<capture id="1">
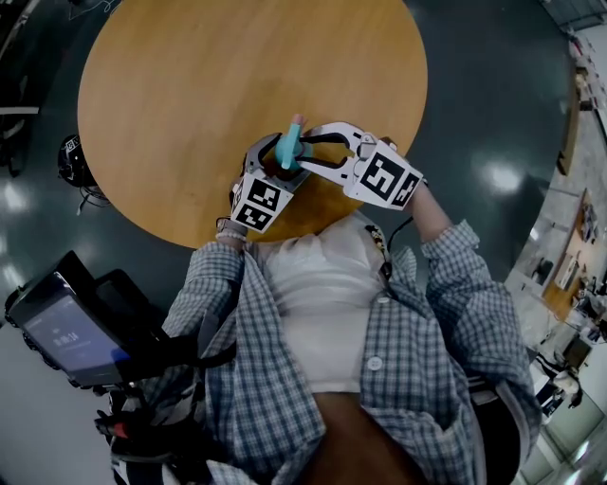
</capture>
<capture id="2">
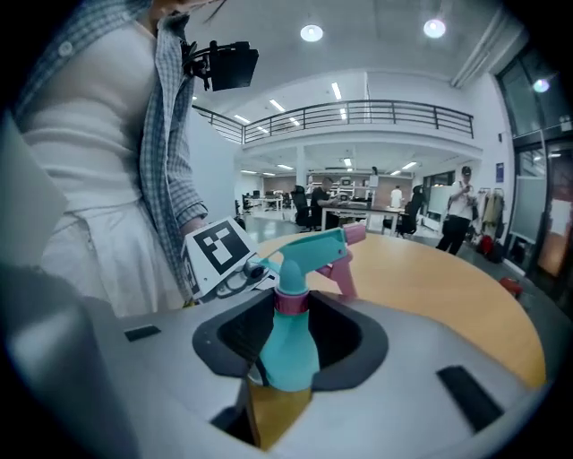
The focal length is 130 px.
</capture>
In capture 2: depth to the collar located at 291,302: 3.7 inches.
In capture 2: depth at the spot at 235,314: 2.5 inches.
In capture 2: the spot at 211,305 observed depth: 2.8 inches.
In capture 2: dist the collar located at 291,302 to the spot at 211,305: 2.2 inches.
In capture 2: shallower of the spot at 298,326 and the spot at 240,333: The spot at 240,333.
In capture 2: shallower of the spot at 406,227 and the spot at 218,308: The spot at 218,308.
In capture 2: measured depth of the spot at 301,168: 141.3 inches.
